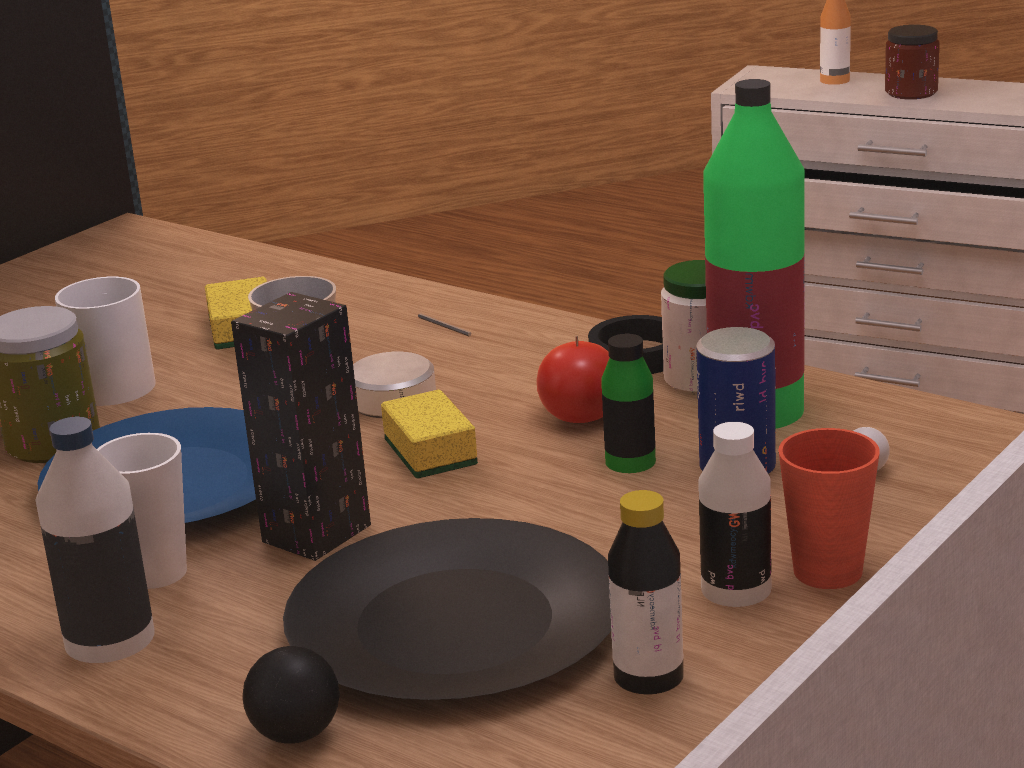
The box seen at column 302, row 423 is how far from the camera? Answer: 4.8 feet
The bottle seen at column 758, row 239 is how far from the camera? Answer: 5.2 feet
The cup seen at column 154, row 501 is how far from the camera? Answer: 4.7 feet
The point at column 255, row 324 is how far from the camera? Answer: 4.7 feet
